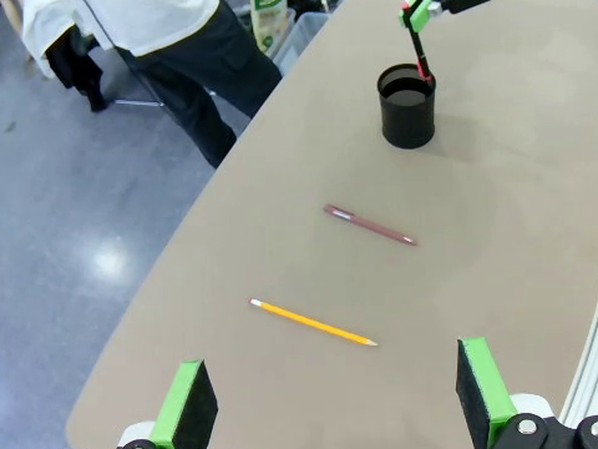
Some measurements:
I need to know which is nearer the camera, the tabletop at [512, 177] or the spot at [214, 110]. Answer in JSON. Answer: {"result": "tabletop at [512, 177]"}
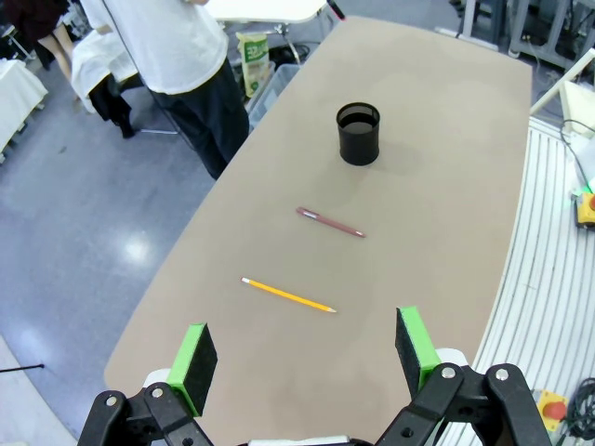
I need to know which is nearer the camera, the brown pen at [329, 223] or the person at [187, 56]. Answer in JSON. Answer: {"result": "brown pen"}
